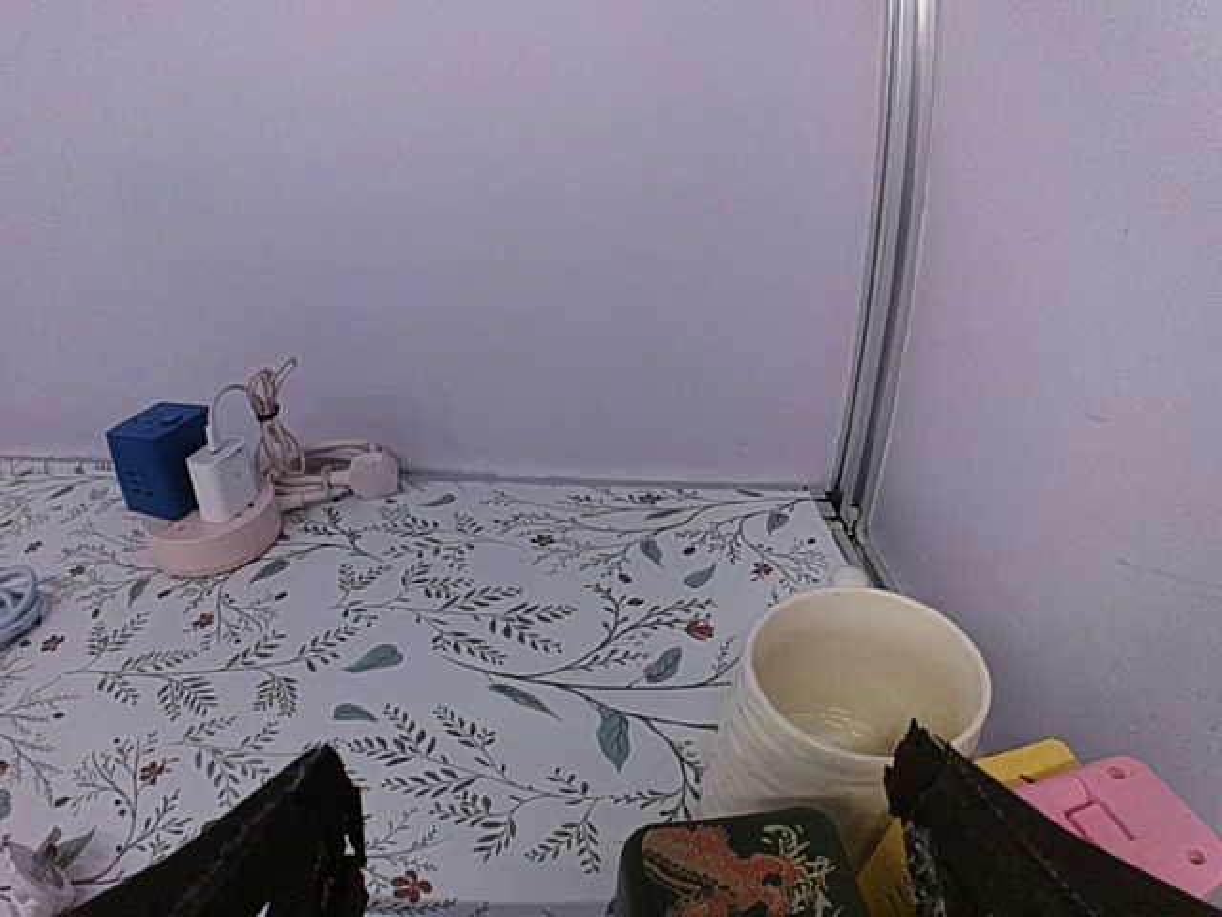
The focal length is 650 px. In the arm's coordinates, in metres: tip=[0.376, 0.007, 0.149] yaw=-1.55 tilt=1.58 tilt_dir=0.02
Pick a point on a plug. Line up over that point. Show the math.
Plug: at (222, 472)
Spot straight below the gripper: below the picture
Error right in the picture ≈ -0.243 m
Error up in the picture ≈ 0.259 m
Picture right, in the arm's axes = (cos(yaw), sin(yaw)) = (cos(-1.55), sin(-1.55)) = (0.021, -1.000)
Picture up, in the arm's axes = (-sin(yaw), cos(yaw)) = (1.000, 0.021)
Move = error right * picture right + error up * picture up = -0.243 * (0.021, -1.000) + 0.259 * (1.000, 0.021) = (0.254, 0.248) m
New position = tip + move = (0.376, 0.007) + (0.254, 0.248) = (0.630, 0.255) m
Distance to move = sqrt(0.254^2 + 0.248^2) = 0.355 m
Lined up before moving (within 0.02 m)? 0.355 >= 0.02, so no
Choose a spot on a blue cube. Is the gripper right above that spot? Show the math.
Blue cube: at (155, 440)
Spot straight below the gripper: below the picture
Error right in the picture ≈ -0.285 m
Error up in the picture ≈ 0.251 m
Picture right, in the arm's axes = (cos(yaw), sin(yaw)) = (cos(-1.55), sin(-1.55)) = (0.021, -1.000)
Picture up, in the arm's axes = (-sin(yaw), cos(yaw)) = (1.000, 0.021)
Move = error right * picture right + error up * picture up = -0.285 * (0.021, -1.000) + 0.251 * (1.000, 0.021) = (0.245, 0.290) m
New position = tip + move = (0.376, 0.007) + (0.245, 0.290) = (0.621, 0.297) m
Distance to move = sqrt(0.245^2 + 0.290^2) = 0.380 m
Lined up (within 0.02 m)? 0.380 >= 0.02, so no
